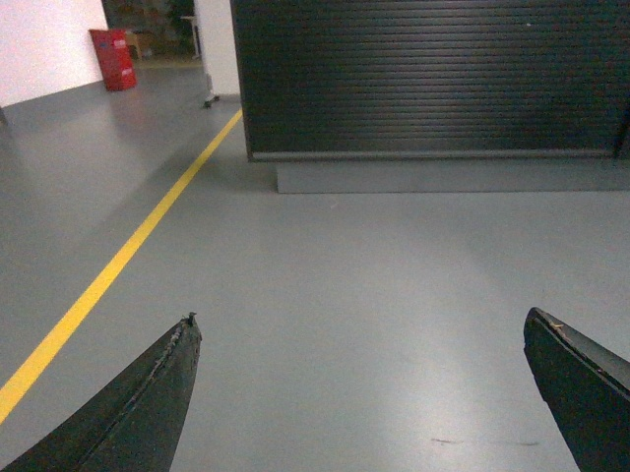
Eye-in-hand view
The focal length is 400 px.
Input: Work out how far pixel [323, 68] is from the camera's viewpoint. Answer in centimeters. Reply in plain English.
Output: Somewhere near 136.4 cm.
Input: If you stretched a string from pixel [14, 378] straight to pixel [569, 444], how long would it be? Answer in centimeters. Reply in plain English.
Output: That's roughly 105.9 cm.
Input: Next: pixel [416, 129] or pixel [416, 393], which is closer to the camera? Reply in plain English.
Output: It's pixel [416, 393].
